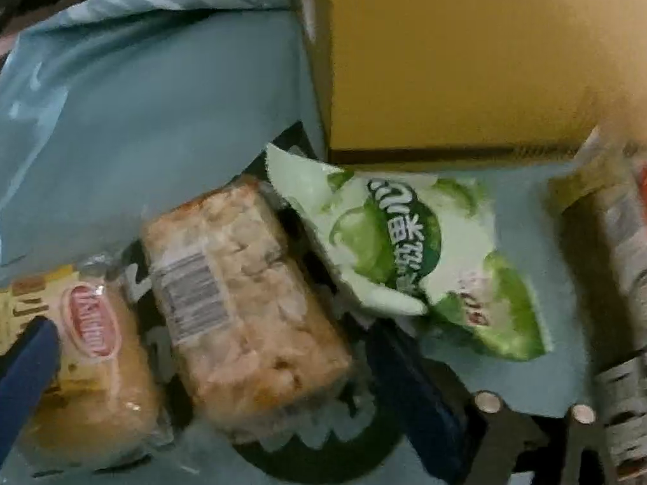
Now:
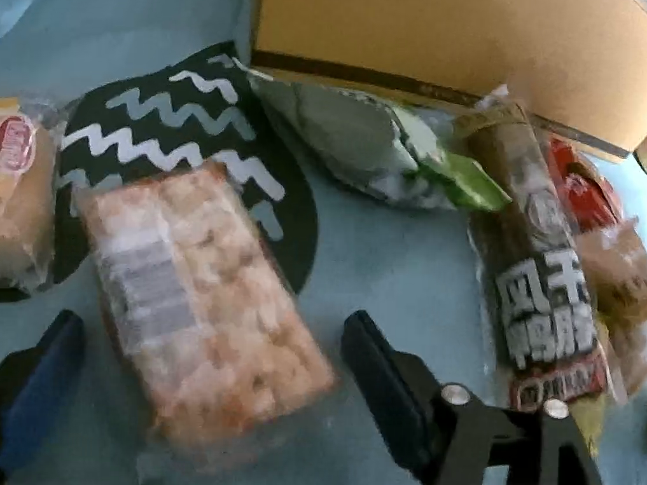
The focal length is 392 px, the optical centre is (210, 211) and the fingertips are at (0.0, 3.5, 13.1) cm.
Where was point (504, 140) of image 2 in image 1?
[604, 208]
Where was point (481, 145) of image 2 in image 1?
[582, 214]
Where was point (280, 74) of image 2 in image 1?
[359, 168]
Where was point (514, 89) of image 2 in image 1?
[607, 126]
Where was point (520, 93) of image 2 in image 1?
[611, 127]
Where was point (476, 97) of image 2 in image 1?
[572, 148]
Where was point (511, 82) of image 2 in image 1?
[604, 119]
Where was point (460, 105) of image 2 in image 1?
[553, 156]
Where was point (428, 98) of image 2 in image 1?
[521, 158]
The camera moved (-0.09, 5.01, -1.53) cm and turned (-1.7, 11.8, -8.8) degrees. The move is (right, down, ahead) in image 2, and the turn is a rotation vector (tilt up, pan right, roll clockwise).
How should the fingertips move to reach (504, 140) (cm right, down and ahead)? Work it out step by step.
Match in image 1: (604, 208)
Lens distortion: too large to triangulate
Estimated depth ~ 13.8 cm
Right of the camera ~ 13.3 cm
Down from the camera ~ -3.2 cm
Offset = (right, down, depth) - fingertips = (13.3, -3.2, 13.8) - (0.0, 3.5, 13.1) = (13.3, -6.7, 0.7) cm
Is that point where the fingertips would close? no
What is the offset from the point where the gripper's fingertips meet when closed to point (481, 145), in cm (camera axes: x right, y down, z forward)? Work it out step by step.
Match in image 1: (582, 214)
Lens distortion: too large to triangulate
Estimated depth ~ 14.7 cm
Right of the camera ~ 12.5 cm
Down from the camera ~ -3.1 cm
Offset = (right, down, depth) - fingertips = (12.5, -3.1, 14.7) - (0.0, 3.5, 13.1) = (12.5, -6.6, 1.6) cm
Is that point where the fingertips would close? no
